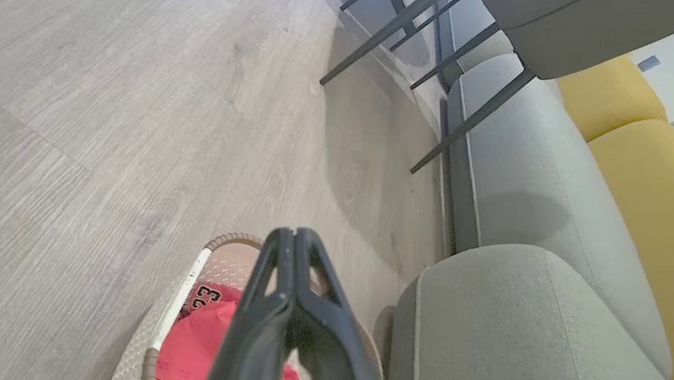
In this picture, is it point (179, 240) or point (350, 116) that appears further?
point (350, 116)

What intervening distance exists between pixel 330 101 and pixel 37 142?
0.727 meters

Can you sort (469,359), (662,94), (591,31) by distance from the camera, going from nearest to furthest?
(469,359) → (591,31) → (662,94)

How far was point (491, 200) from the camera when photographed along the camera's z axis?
1.204 meters

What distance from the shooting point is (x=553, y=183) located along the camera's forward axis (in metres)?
1.146

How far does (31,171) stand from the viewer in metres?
0.473

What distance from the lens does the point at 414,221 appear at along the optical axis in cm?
113.3

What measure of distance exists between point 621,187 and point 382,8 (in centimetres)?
124.7

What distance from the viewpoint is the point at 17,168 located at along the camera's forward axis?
46.3 centimetres

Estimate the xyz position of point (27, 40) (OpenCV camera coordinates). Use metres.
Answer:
(-0.432, -0.209, 0.540)

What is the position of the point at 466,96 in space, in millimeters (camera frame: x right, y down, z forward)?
(506, -370, 1680)

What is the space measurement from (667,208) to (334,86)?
54.05 inches

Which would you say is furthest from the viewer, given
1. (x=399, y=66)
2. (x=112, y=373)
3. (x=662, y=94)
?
(x=662, y=94)

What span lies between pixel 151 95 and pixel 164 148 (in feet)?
0.331

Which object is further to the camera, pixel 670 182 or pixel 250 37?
pixel 670 182

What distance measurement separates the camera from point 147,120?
63.6cm

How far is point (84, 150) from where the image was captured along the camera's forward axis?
0.536 m

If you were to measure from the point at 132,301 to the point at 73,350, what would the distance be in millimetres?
86

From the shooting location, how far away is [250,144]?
78.9 centimetres

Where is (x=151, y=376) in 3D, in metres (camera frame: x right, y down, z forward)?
(-0.156, 0.156, 0.339)

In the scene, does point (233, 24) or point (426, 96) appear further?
point (426, 96)

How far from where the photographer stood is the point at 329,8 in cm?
136.4

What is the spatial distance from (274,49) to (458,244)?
0.708 m
